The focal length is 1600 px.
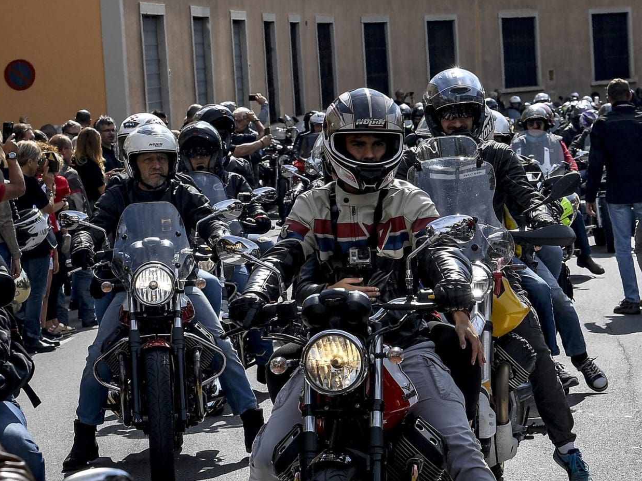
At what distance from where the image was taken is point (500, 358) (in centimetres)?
712

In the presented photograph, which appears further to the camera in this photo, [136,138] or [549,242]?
[136,138]

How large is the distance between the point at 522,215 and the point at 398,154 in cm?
174

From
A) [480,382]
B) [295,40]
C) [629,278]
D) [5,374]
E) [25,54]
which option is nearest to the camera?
[5,374]

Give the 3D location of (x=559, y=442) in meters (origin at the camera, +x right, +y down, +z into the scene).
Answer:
(1.13, 0.96, 7.52)

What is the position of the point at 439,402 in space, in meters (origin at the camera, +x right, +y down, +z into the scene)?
(0.42, 0.57, 5.60)

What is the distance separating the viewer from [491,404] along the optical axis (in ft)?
21.7

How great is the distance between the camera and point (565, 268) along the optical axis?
13.5 metres

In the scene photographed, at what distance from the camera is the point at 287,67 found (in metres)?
34.3

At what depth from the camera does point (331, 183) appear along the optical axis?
6.32m

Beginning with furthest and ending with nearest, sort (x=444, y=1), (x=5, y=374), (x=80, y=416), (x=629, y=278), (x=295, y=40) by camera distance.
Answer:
(x=444, y=1) → (x=295, y=40) → (x=629, y=278) → (x=80, y=416) → (x=5, y=374)

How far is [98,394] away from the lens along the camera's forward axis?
893 cm

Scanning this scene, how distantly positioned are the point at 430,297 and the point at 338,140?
826mm

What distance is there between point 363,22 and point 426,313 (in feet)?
113

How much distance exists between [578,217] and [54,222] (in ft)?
17.7

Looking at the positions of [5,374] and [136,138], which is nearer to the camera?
[5,374]

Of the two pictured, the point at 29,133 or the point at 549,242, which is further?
the point at 29,133

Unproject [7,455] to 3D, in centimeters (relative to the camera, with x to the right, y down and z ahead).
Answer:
(-56, 39, 290)

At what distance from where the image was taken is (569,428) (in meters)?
7.50

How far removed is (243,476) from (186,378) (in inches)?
25.7

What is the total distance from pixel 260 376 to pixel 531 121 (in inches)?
234

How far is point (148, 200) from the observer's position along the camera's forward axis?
9400 mm

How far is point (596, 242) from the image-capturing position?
2173 centimetres
